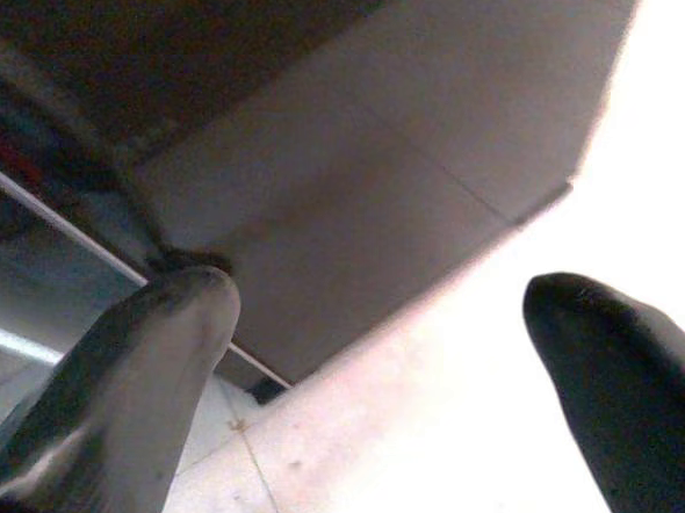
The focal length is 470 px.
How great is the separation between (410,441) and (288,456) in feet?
0.608

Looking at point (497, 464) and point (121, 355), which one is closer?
point (121, 355)

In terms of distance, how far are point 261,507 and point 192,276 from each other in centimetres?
69.7

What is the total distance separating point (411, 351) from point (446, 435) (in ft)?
0.432

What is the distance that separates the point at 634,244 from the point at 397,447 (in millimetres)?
495

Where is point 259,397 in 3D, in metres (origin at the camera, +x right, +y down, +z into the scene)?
(-0.129, 0.218, 0.727)

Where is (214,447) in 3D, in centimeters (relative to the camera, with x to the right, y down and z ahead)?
(-20.3, 30.1, 74.0)

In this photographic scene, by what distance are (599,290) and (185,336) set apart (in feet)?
0.243

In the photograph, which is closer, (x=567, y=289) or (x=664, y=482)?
(x=664, y=482)

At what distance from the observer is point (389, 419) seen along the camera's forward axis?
68.5 centimetres

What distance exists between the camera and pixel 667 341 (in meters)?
0.068

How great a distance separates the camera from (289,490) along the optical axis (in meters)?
0.681

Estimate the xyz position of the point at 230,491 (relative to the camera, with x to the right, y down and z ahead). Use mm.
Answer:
(-169, 353, 704)

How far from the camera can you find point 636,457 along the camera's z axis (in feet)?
0.229

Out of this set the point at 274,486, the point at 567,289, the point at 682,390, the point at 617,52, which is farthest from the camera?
the point at 274,486

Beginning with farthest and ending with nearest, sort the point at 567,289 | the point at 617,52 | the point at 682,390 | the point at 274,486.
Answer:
the point at 274,486
the point at 617,52
the point at 567,289
the point at 682,390

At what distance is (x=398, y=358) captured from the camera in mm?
723

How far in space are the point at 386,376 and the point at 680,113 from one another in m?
0.701

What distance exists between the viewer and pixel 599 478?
0.080 m

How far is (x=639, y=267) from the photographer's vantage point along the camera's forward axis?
723mm

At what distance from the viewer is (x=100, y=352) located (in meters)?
0.066

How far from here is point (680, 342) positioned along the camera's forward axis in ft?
0.223
